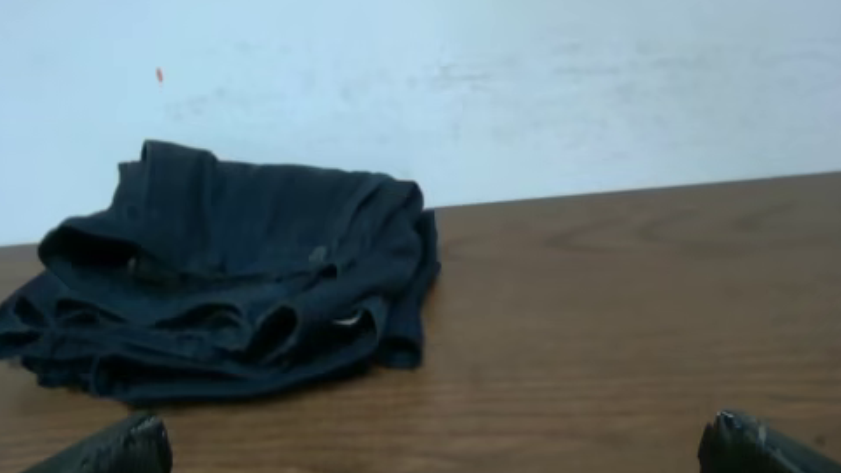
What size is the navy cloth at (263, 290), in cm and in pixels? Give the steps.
True size ≈ 25.8 cm
Endpoints: (41, 257), (419, 313)
Apparent size = sqrt((419 - 41)^2 + (313 - 257)^2) = 382 px
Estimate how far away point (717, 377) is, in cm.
38.5
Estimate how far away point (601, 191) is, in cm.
65.2
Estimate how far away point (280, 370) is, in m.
0.370
